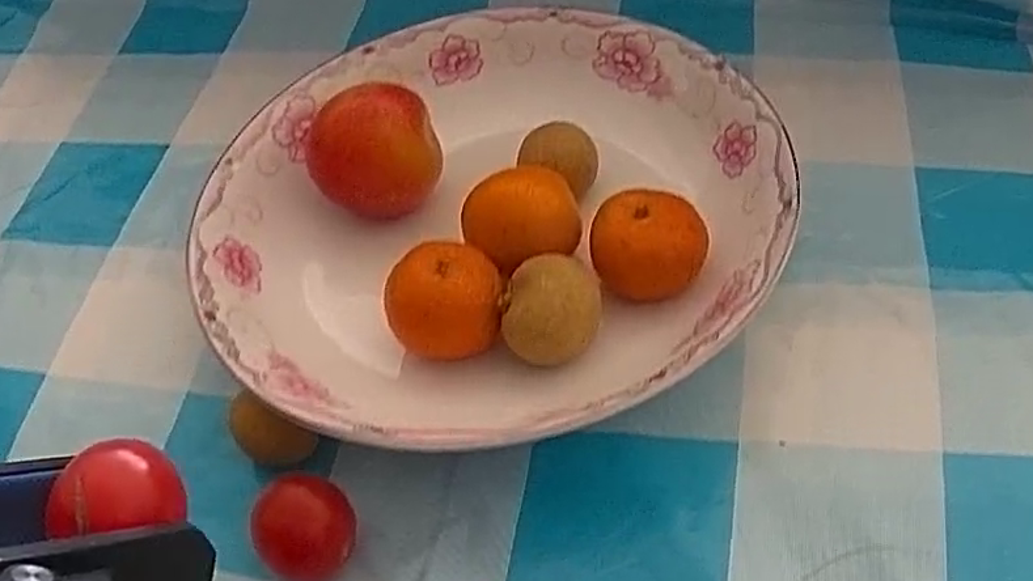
> If you index the photo as a matrix with rows counted from the top, does the small red tomato at <304, 528> sit in an earlier row than the large red-orange fruit at <373, 148>?
no
> To approach the small red tomato at <304, 528>, should a gripper at the image's centre head left or right in the picture?
left
